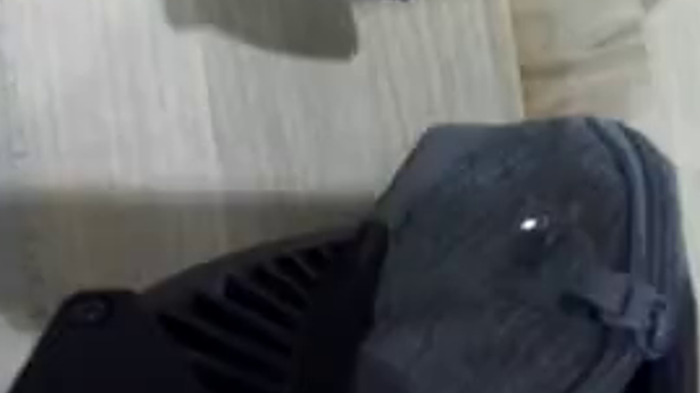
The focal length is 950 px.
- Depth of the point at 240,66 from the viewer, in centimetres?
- around 27.5 cm
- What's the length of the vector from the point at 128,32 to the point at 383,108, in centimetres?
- around 7.1 cm
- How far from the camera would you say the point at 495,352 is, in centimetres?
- around 21.5 cm
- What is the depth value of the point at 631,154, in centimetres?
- around 22.9 cm
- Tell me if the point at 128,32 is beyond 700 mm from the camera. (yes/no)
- no
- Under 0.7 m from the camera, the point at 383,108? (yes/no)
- yes
